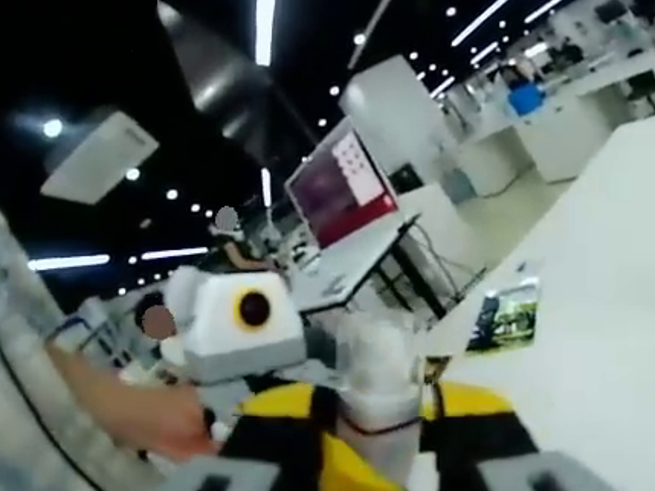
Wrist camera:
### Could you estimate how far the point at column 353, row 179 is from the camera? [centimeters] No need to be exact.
68 centimeters.

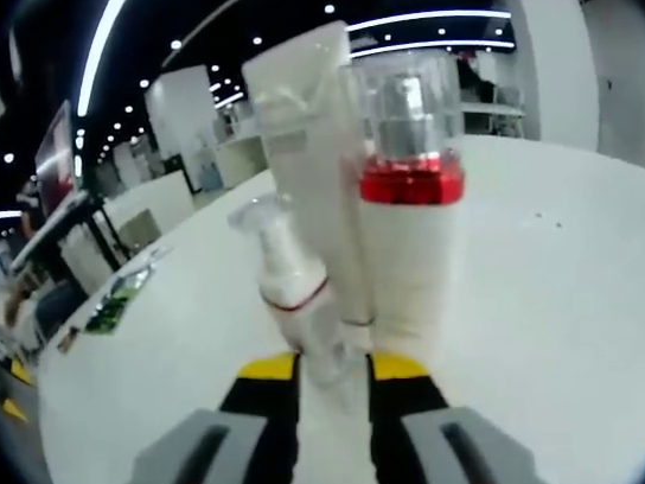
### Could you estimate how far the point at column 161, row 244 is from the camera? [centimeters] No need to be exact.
44 centimeters.

